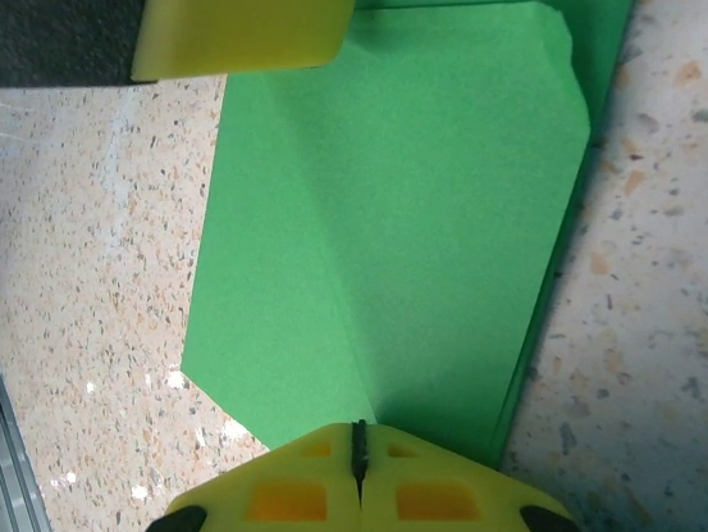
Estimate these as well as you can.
**Question:** Give me the range from the camera to the paper at (418, 210). I need it in centimetres. Use a full sentence.
**Answer:** The camera is separated from the paper at (418, 210) by 8.7cm.

**Question:** Give me the range from the camera to the surface at (599, 358). I need it in centimetres. Use a full sentence.
**Answer:** The camera is separated from the surface at (599, 358) by 7.0cm.

**Question:** Give me the range from the camera to the surface at (281, 491). I need it in centimetres. Use a full sentence.
**Answer:** The camera is separated from the surface at (281, 491) by 7.0cm.

**Question:** Give me the range from the camera to the surface at (132, 531). I need it in centimetres. Use a full sentence.
**Answer:** The camera is separated from the surface at (132, 531) by 17.0cm.

**Question:** Give me the range from the camera to the surface at (694, 24). I need it in centimetres. Use a full sentence.
**Answer:** The camera is separated from the surface at (694, 24) by 6.2cm.

**Question:** Give me the range from the camera to the surface at (492, 459). I need it in centimetres. Use a full sentence.
**Answer:** The camera is separated from the surface at (492, 459) by 7.9cm.

**Question:** is the surface at (77, 108) behind the surface at (289, 160) depth-wise
Return a boolean.
**Answer:** true

**Question:** Determine the distance from the paper at (418, 210) to the surface at (281, 491). I need it in centimetres. Use a full sentence.
**Answer:** The estimated distance from the surface at (281, 491) to the paper at (418, 210) is 4.9cm.

